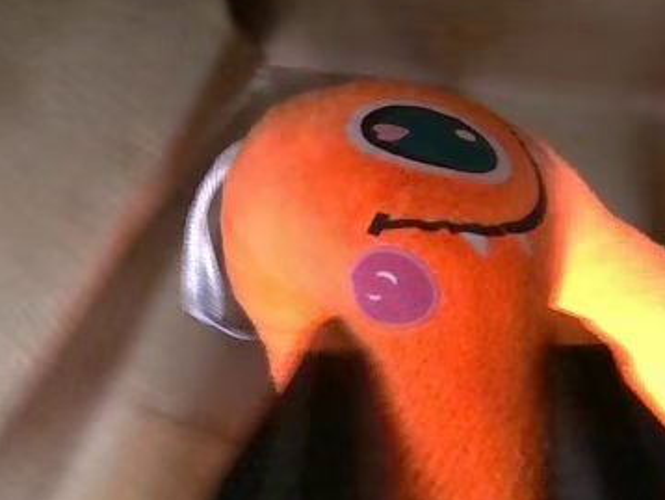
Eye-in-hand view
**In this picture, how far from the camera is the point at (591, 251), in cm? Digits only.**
10.2

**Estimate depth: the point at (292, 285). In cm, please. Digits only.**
9.8

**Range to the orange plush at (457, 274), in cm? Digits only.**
8.5

